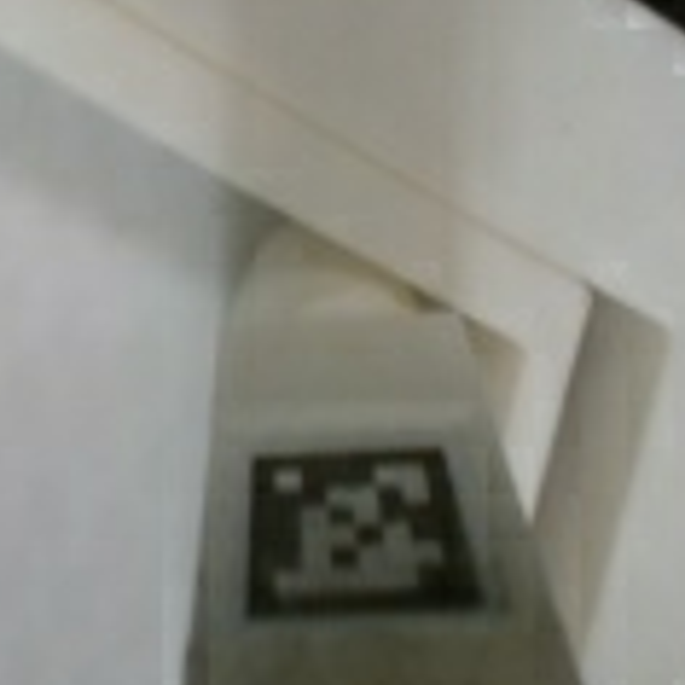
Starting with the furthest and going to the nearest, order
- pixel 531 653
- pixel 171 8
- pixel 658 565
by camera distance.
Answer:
pixel 658 565, pixel 171 8, pixel 531 653

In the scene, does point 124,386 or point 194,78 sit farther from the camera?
point 124,386

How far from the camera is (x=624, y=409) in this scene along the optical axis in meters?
0.129

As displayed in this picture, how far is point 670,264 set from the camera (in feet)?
0.400

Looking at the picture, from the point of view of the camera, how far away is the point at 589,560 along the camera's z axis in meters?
0.132

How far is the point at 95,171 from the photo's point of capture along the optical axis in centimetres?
13.6

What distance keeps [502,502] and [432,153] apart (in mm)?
38

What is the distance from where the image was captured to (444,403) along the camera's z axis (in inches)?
3.69

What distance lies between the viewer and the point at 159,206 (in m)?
0.138

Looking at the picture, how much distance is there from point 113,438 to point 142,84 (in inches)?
1.72

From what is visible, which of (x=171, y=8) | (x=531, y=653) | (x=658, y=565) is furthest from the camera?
(x=658, y=565)

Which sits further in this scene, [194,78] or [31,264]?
[31,264]

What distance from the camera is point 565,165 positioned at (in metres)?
0.118

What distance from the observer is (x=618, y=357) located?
12.9 centimetres

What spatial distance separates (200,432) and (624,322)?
0.064 m

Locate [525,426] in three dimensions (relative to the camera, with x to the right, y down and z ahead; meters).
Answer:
(0.025, 0.006, 0.124)

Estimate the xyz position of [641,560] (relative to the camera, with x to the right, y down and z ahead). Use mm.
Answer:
(42, 17, 130)

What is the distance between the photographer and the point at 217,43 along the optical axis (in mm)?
110

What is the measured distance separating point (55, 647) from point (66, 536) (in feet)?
0.038

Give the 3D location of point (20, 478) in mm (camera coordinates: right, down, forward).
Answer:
(-51, 12, 143)

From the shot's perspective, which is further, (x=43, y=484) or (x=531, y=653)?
(x=43, y=484)
